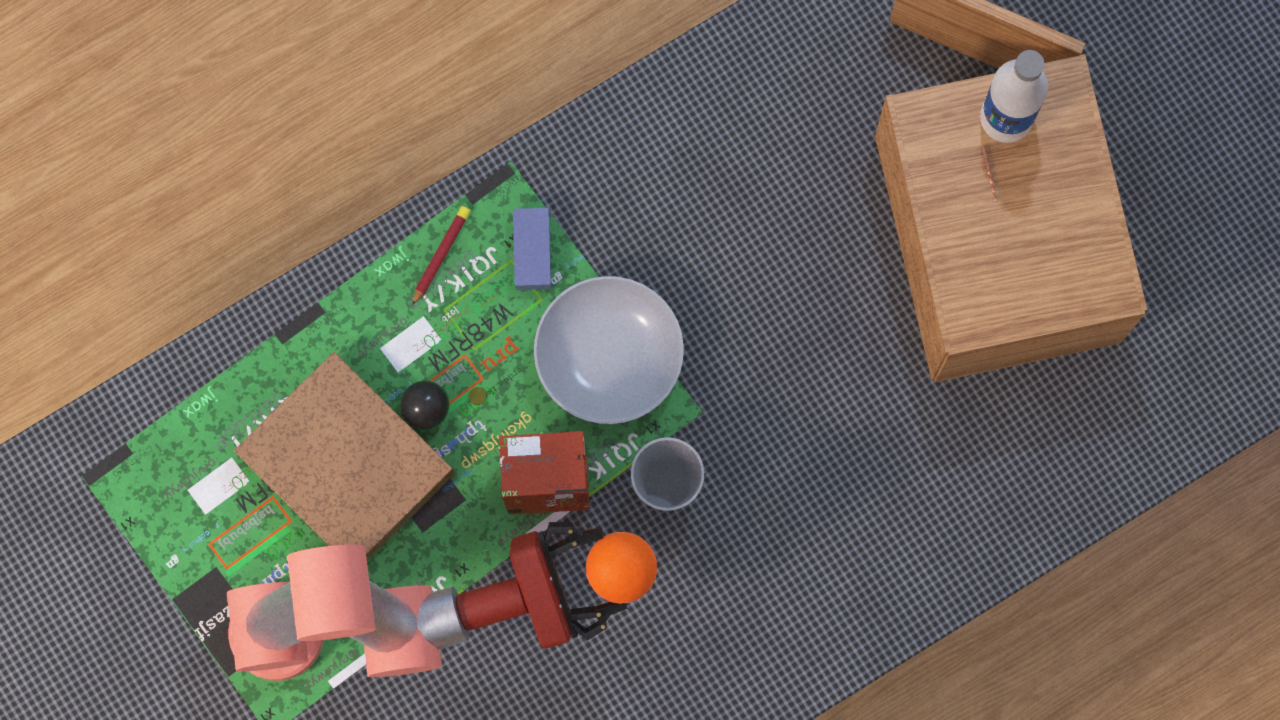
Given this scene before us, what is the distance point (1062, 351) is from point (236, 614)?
994 millimetres

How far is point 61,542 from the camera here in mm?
3746

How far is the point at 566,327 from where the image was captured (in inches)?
148.47

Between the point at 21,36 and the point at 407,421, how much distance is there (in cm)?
132.1

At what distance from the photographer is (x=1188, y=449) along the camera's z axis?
3.756 metres

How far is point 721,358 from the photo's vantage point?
3.777 m

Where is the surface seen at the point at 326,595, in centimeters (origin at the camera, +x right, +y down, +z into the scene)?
(-32.3, 24.3, 333.2)

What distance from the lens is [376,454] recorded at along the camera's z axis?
3712 millimetres

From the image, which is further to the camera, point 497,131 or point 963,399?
point 497,131

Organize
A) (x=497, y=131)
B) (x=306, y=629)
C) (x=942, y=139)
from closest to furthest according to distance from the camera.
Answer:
(x=306, y=629), (x=942, y=139), (x=497, y=131)

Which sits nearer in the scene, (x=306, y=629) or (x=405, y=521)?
(x=306, y=629)

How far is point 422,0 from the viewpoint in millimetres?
4755

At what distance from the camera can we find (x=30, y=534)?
12.296 feet

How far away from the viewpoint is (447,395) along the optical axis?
377.0 cm

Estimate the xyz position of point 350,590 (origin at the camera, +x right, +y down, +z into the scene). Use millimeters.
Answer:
(-299, 238, 3339)

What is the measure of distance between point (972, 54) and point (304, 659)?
3.473ft

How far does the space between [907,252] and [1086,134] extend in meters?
0.259
